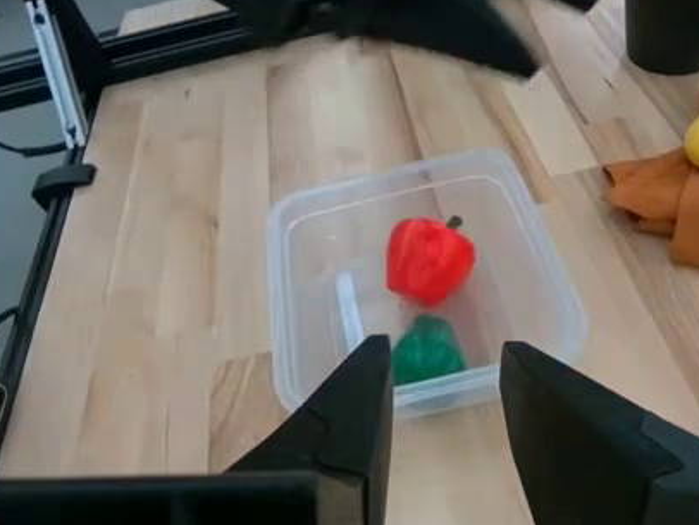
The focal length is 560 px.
In reality, the red pepper is 6 centimetres wide.
